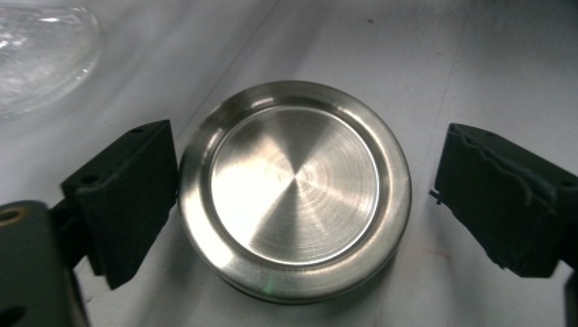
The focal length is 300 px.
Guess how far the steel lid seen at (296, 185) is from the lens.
93 mm
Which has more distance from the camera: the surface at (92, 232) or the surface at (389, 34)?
The surface at (389, 34)
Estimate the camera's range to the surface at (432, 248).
100 mm
